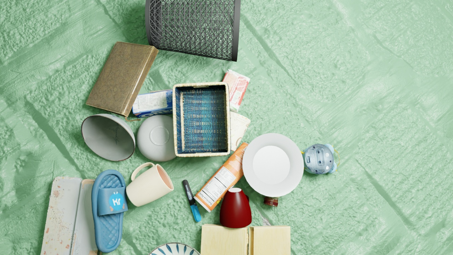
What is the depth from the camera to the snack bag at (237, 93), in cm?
96.9
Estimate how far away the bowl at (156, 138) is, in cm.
90.4
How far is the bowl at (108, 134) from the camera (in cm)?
87.5
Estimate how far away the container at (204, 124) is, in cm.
85.0
